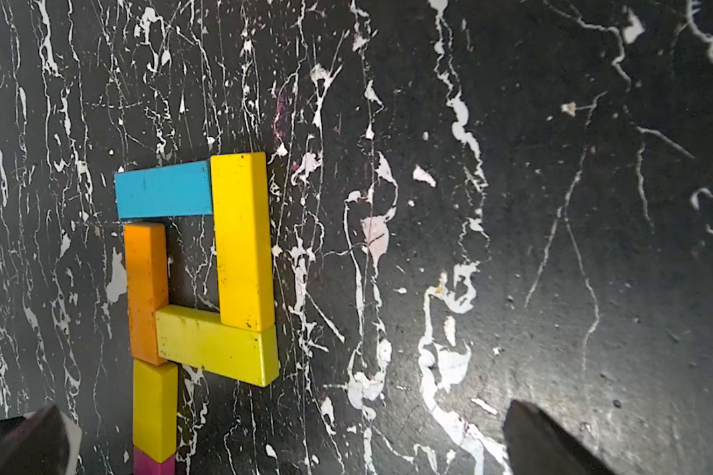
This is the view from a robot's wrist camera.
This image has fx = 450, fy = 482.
Question: How far does the yellow block near <231, 352> lie from the point of view of this shot, in metres? Roughly is fine.
Answer: 0.26 m

Question: Jaw opening for the yellow block near <231, 352>, in metres? Roughly is fine.
Answer: 0.03 m

Question: how far apart the yellow block near <231, 352> and the teal block near <168, 190>
[metres] Roughly is fine.
Answer: 0.10 m

